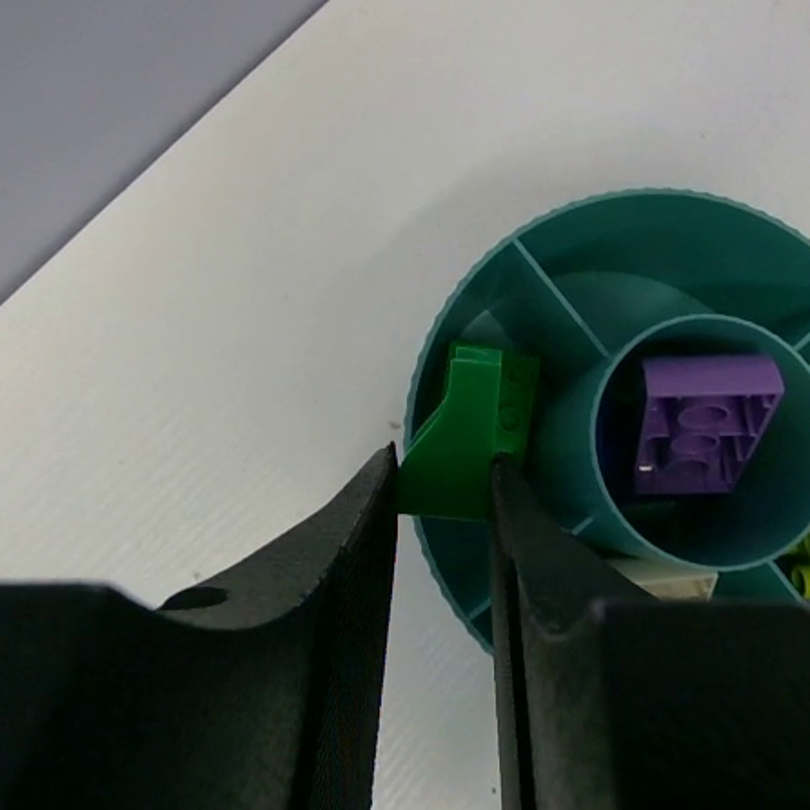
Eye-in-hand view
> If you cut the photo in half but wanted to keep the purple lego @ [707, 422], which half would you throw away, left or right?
left
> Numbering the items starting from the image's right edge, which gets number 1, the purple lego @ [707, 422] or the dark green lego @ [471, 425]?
the purple lego
